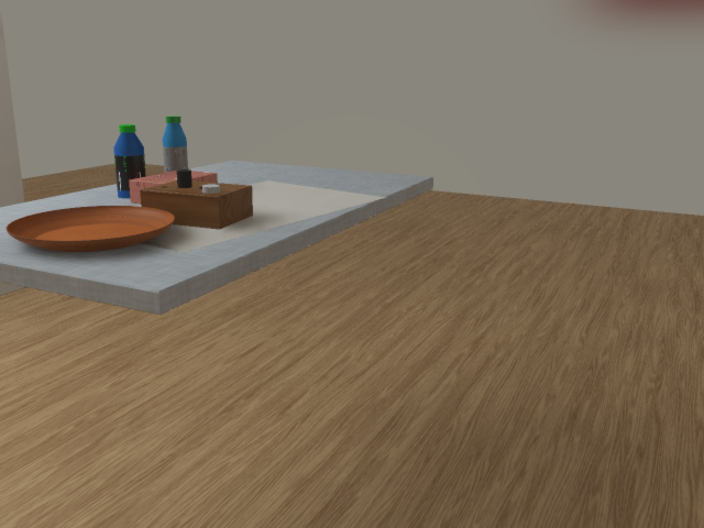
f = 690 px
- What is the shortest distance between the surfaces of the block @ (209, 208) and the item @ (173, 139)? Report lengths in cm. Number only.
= 19.1
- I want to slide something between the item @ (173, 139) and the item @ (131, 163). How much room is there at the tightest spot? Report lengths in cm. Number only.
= 6.0
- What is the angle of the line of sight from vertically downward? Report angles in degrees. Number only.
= 74
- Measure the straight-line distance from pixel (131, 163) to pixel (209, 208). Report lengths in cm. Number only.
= 31.2
